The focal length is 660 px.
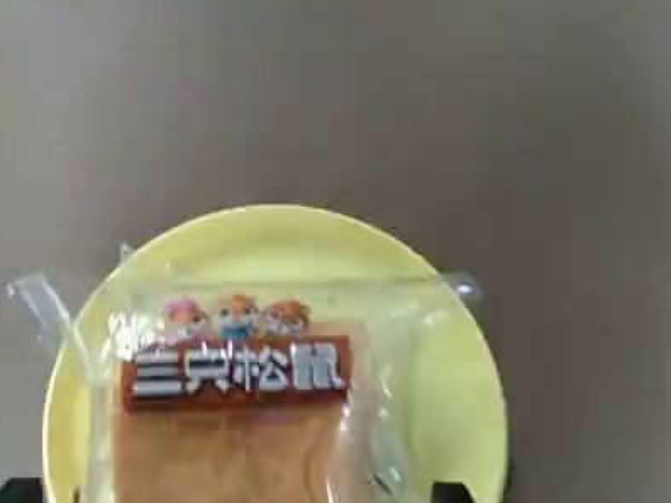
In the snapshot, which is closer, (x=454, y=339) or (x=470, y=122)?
(x=454, y=339)

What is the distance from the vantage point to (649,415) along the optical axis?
29.8 centimetres

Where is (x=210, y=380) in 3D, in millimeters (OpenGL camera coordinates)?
(-40, -42, -209)

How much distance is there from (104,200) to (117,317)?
0.177 feet

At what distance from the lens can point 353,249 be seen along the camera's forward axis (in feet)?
0.927

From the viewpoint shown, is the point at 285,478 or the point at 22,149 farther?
the point at 22,149

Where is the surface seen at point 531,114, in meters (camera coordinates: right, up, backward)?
(0.089, 0.063, -0.312)

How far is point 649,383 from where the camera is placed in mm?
300

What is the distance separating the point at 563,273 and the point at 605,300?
22 mm

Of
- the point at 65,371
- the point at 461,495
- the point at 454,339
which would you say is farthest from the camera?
the point at 454,339

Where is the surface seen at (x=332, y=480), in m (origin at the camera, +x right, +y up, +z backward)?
(-0.001, -0.074, -0.212)

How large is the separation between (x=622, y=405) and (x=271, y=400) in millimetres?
171

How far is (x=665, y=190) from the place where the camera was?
31.4cm

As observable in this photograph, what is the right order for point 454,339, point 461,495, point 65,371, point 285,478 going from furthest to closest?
point 454,339 > point 65,371 > point 285,478 > point 461,495

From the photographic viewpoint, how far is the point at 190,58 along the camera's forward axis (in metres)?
0.297

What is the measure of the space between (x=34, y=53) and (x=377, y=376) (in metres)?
0.211

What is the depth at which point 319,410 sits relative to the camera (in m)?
0.213

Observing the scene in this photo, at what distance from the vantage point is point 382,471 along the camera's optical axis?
0.279 m

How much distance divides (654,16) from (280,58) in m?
0.178

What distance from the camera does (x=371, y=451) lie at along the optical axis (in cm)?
28.0

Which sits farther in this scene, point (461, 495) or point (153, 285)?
point (153, 285)

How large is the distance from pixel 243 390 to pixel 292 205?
106mm

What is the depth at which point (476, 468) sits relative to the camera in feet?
0.905
